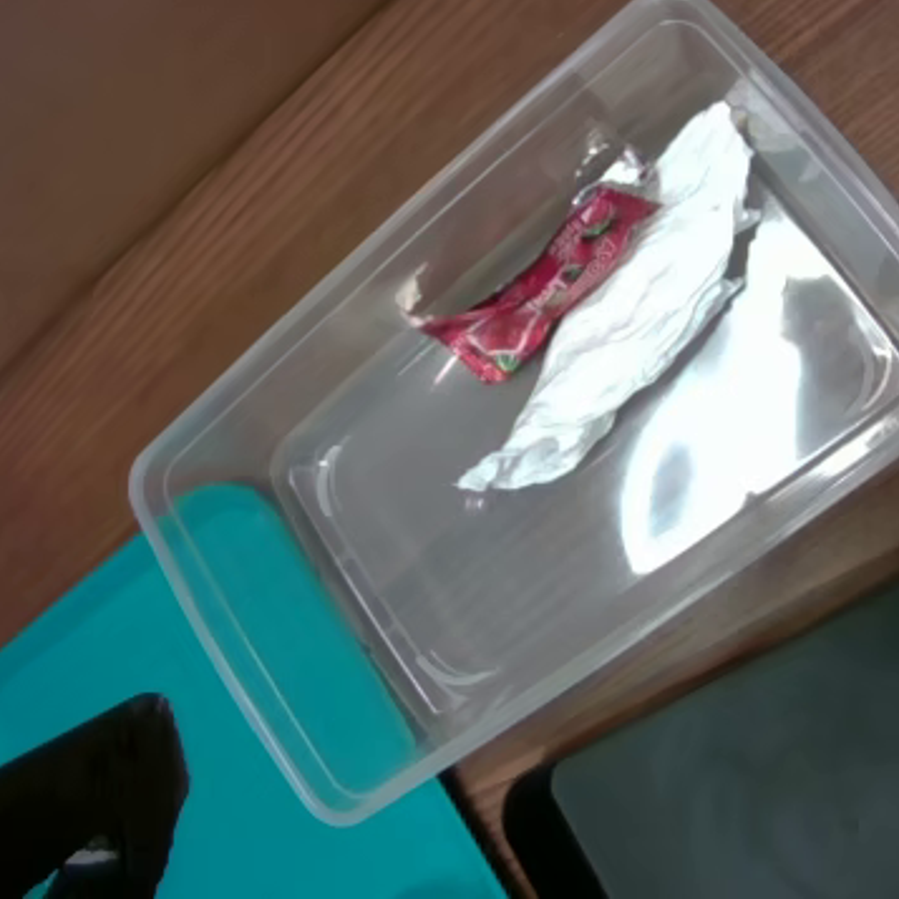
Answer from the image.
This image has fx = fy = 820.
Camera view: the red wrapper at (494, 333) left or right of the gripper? Hmm, left.
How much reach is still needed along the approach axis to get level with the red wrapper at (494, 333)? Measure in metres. Close to 0.306m.
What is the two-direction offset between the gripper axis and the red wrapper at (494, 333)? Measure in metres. Move the gripper 0.038m left and 0.044m down.
